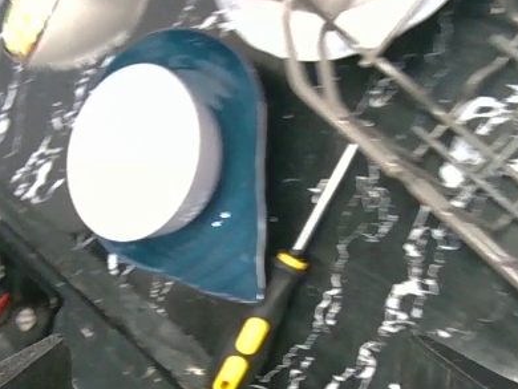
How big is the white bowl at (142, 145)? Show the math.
Physical size ~ 10.8 cm
Opposite edges: (144, 64), (144, 238)
Size in the image = 238 - 64 = 174 px
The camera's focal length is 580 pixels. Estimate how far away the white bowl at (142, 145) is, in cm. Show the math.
Depth = focal length * physical size / size in the image = 580 * 10.8 / 174 = 36.0 cm
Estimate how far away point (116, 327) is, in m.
0.45
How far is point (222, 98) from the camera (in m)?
0.37
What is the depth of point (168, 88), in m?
0.34
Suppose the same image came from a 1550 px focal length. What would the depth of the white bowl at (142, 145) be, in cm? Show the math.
Depth = focal length * physical size / size in the image = 1550 * 10.8 / 174 = 96.2 cm
